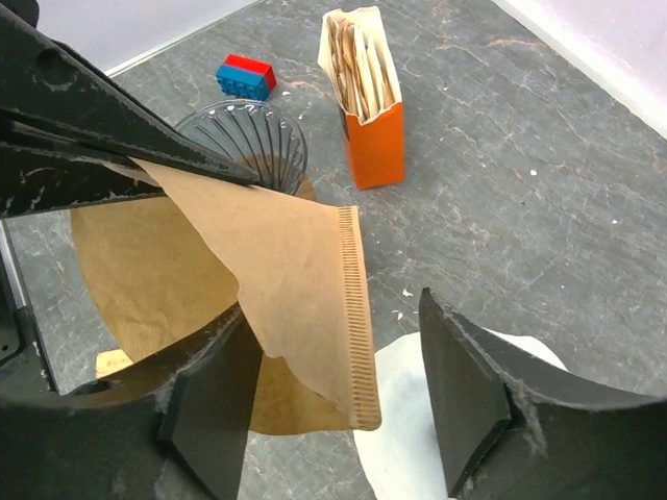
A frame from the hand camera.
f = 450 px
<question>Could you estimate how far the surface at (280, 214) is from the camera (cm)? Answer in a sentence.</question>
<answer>Looking through the camera, the surface at (280, 214) is about 15.4 centimetres away.</answer>
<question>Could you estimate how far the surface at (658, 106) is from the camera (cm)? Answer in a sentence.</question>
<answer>Looking through the camera, the surface at (658, 106) is about 50.9 centimetres away.</answer>
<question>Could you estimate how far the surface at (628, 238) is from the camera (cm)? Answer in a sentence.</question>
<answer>Looking through the camera, the surface at (628, 238) is about 45.4 centimetres away.</answer>
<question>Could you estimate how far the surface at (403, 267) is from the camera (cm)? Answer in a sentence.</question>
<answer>Looking through the camera, the surface at (403, 267) is about 47.2 centimetres away.</answer>
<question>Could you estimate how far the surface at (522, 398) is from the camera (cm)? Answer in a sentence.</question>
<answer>Looking through the camera, the surface at (522, 398) is about 6.6 centimetres away.</answer>
